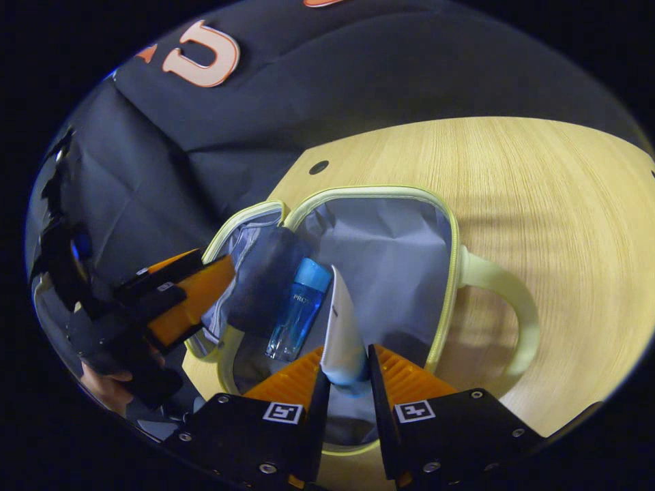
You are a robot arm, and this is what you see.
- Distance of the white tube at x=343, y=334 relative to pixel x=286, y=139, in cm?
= 59.4
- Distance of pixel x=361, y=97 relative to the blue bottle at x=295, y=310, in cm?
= 48.9
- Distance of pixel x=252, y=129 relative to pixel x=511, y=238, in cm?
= 61.1
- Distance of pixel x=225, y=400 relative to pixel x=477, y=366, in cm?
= 20.3
